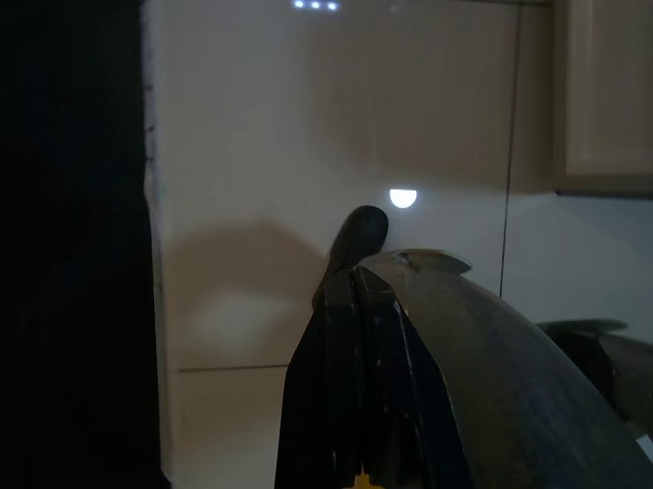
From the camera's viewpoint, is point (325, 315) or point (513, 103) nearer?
point (325, 315)

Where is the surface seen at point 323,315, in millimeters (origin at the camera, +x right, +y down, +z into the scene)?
(-1, 14, 84)

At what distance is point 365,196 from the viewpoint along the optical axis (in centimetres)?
63.3

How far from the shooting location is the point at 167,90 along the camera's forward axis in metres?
0.571

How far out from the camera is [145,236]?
0.608 metres

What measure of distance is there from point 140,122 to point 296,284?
33.2 centimetres

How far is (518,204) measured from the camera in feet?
2.186

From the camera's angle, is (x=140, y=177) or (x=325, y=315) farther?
(x=140, y=177)

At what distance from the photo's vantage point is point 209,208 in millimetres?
602

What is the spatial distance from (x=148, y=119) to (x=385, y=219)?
373mm

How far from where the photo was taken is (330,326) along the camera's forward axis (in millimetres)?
80

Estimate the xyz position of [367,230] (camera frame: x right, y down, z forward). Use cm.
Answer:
(6.0, -2.2, 59.8)

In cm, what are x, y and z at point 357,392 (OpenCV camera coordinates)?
(0.5, 2.5, 7.0)

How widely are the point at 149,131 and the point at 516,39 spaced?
22.51 inches

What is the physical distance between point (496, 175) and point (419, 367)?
649 millimetres

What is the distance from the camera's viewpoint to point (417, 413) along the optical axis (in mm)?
65

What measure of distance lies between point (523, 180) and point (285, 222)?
39.2 cm

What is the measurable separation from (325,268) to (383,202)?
0.447 feet

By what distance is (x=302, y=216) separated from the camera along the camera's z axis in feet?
2.067

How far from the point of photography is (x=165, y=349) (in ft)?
2.053
